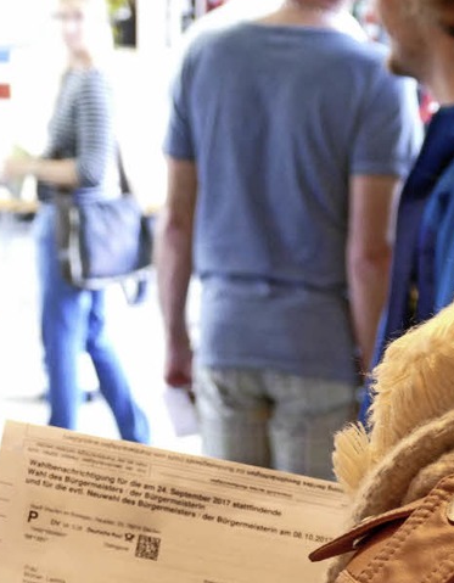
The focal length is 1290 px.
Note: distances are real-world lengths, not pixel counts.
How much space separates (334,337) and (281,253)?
0.19 metres

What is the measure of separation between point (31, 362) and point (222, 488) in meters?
5.94

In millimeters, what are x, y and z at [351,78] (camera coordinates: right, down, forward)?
(229, -392, 2395)

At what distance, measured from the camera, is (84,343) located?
435 cm

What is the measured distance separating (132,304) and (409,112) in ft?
17.0

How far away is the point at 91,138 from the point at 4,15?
344 inches

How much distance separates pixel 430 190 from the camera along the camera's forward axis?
1680 millimetres

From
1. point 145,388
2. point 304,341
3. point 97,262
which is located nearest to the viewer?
point 304,341

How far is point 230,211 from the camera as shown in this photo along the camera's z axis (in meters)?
2.50

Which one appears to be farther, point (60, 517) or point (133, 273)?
point (133, 273)

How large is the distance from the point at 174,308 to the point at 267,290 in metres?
0.34

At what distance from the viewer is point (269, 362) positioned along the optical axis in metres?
2.44

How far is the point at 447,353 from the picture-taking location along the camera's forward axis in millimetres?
609

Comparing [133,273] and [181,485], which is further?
[133,273]

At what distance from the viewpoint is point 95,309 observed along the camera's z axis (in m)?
4.33

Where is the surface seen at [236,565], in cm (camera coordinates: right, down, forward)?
(1, 22, 102)

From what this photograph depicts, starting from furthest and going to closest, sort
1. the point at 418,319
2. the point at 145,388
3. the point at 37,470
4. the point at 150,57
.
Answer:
1. the point at 150,57
2. the point at 145,388
3. the point at 418,319
4. the point at 37,470

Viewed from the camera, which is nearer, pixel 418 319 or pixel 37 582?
pixel 37 582

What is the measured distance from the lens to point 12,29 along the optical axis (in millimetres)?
12383

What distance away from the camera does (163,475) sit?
3.35ft

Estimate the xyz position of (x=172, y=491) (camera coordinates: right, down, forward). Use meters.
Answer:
(-0.04, 0.16, 1.02)

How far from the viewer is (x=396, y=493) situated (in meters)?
0.65

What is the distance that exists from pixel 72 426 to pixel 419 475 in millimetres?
3857
